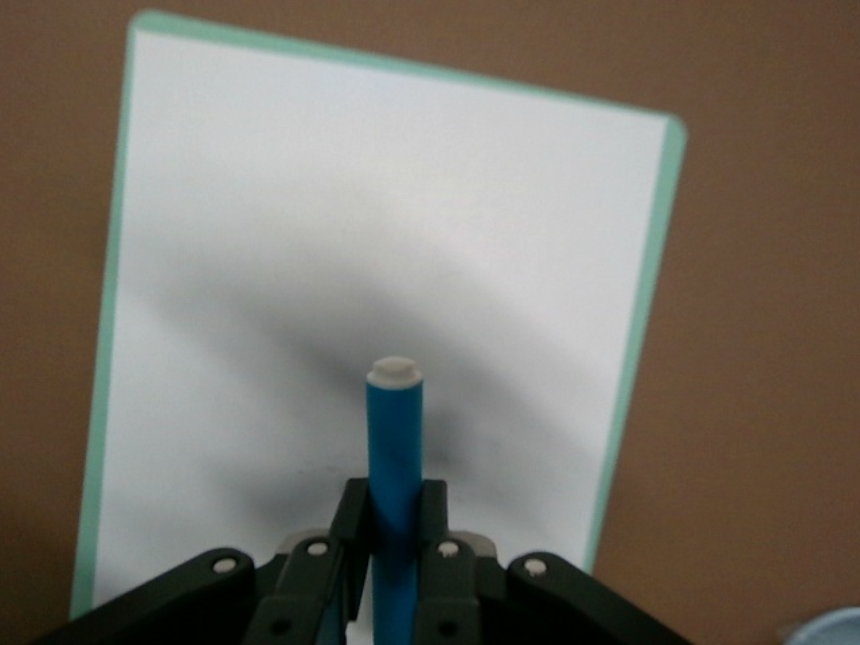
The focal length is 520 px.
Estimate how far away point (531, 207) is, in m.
0.213
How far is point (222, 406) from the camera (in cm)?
21.6
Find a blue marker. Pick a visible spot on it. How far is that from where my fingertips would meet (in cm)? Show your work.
Where the fingertips would meet: at (398, 514), depth ≈ 16.4 cm
Blue marker: at (395, 379), depth ≈ 14.6 cm
Ahead = object depth − fingertip depth = 14.6 − 16.4 = -1.8 cm
Right of the fingertips ≈ 0.0 cm
Down from the fingertips ≈ -4.4 cm
Distance = √(ahead² + right² + down²) = √((-1.8)² + 0.0² + (-4.4)²) = 4.8 cm
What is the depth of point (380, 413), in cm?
14.4
